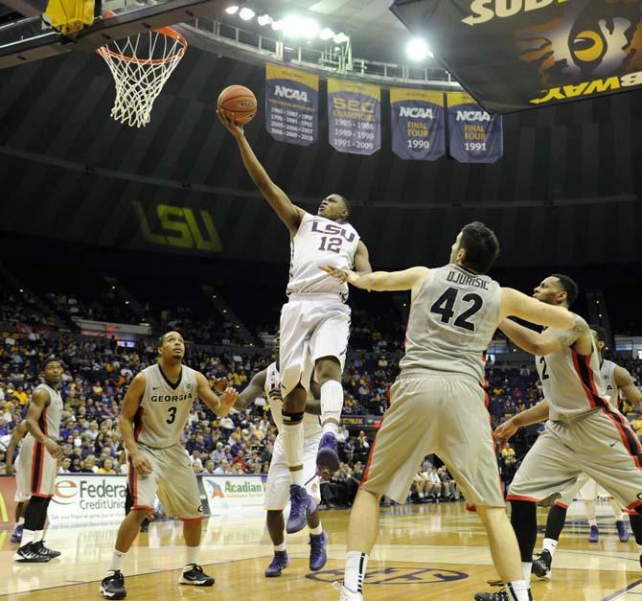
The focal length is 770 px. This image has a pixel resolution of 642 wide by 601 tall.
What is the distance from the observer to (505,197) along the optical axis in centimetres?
2892

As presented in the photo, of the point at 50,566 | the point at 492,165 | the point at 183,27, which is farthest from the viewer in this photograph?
the point at 492,165

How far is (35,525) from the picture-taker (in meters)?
7.84

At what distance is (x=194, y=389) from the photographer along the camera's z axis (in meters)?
6.18

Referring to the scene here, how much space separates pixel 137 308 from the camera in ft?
104

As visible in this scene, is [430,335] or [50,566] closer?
[430,335]

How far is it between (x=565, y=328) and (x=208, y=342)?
27.6 metres

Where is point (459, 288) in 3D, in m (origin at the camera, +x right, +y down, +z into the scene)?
(0.73, -0.06, 4.06)

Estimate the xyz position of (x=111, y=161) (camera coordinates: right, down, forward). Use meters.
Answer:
(-6.86, -4.55, 25.31)

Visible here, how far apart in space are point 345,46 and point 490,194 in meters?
8.31

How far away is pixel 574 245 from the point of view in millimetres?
30578

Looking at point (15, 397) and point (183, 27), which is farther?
point (183, 27)

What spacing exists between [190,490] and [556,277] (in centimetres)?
318

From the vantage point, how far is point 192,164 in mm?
26375

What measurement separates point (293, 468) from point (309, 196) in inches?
901

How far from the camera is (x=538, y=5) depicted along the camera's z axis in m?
7.91

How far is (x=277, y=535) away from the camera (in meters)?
6.37

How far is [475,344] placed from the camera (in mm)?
4062

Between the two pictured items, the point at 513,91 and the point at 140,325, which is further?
the point at 140,325

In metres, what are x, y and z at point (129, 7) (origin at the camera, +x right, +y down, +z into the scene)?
(-1.91, -2.93, 7.73)

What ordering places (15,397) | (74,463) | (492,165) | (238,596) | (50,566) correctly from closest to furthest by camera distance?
1. (238,596)
2. (50,566)
3. (74,463)
4. (15,397)
5. (492,165)

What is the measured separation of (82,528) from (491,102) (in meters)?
8.83

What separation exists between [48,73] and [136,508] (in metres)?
19.4
